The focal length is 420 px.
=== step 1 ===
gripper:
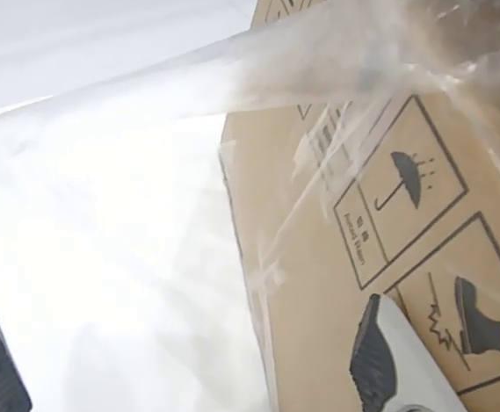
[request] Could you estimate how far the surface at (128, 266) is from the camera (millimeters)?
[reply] Somewhere near 238 millimeters.
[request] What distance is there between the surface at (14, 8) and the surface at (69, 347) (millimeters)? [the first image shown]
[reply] ~1578 millimeters
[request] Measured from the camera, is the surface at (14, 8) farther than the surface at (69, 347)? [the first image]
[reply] yes
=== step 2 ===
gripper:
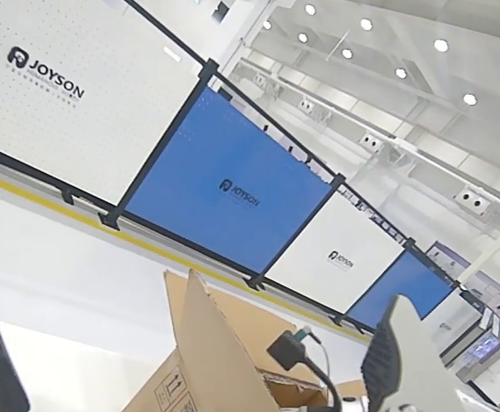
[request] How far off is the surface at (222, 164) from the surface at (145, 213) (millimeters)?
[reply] Straight line: 617 millimeters.
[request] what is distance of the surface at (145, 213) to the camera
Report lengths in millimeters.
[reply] Looks like 2825 millimeters.
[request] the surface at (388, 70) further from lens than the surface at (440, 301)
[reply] yes
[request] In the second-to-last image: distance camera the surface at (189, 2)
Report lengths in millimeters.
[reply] 1681 millimeters, roughly.
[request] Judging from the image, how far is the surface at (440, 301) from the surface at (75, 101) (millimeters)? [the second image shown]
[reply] 4612 millimeters
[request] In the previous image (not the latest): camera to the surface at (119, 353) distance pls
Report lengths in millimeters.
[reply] Estimated at 204 millimeters.
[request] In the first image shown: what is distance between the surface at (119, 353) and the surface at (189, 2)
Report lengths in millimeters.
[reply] Roughly 1703 millimeters.
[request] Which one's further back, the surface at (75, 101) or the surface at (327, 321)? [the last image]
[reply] It's the surface at (327, 321).
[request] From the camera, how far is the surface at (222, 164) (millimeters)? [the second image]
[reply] 2925 millimeters from the camera.
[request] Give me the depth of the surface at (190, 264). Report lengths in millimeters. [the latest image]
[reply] Its depth is about 3124 millimeters.
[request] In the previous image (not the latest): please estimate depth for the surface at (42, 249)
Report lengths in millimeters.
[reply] Roughly 229 millimeters from the viewpoint.
